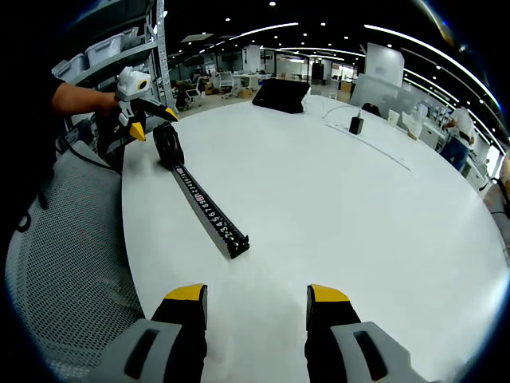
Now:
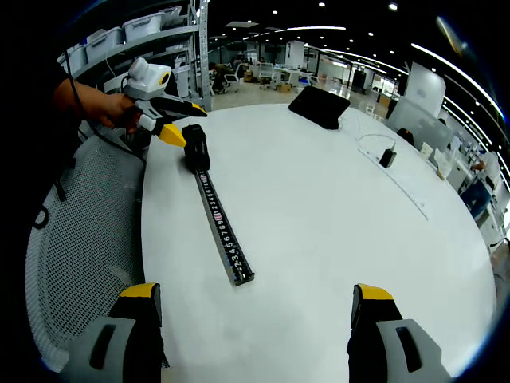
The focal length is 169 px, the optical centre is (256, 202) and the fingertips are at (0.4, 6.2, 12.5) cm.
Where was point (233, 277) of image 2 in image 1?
[227, 249]
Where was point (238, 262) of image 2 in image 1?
[228, 232]
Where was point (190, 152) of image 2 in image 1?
[163, 148]
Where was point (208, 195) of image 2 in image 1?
[186, 182]
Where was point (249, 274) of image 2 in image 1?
[242, 241]
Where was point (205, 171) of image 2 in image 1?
[180, 165]
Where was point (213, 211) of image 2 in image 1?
[193, 194]
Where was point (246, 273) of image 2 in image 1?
[239, 241]
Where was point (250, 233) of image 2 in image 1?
[237, 210]
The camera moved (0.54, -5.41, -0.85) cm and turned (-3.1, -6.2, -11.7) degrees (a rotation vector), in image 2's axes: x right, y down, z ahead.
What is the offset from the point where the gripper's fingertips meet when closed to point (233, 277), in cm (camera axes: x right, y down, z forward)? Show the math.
In image 1: (227, 249)
Lens distortion: too large to triangulate
Depth ≈ 18.5 cm
Right of the camera ≈ -2.7 cm
Down from the camera ≈ 8.9 cm
Offset = (right, down, depth) - fingertips = (-2.7, 8.9, 18.5) - (0.4, 6.2, 12.5) = (-3.1, 2.7, 6.0) cm
Between the fingers? no
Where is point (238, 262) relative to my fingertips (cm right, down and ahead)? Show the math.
In image 1: (228, 232)
Lens distortion: small
With the camera's turn undone = (228, 232) rotated by (3.1, 6.2, 11.7) degrees = (242, 218)
Disparity in y = 218 - 262 = -44 px
Pixels from centre = 218 - 202 = 16 px
Depth = (focal length × move down - pixels from centre × move ahead) / disparity = (169 × (-5.41) - 16 × (-0.85)) / (-44) = (-914.29 - (-13.6)) / (-44) = -900.69 / (-44) = 20.5 cm
Right of the camera ≈ -2.3 cm
Down from the camera ≈ 7.6 cm
Offset = (right, down, depth) - fingertips = (-2.3, 7.6, 20.5) - (0.4, 6.2, 12.5) = (-2.7, 1.4, 8.0) cm
Between the fingers? no
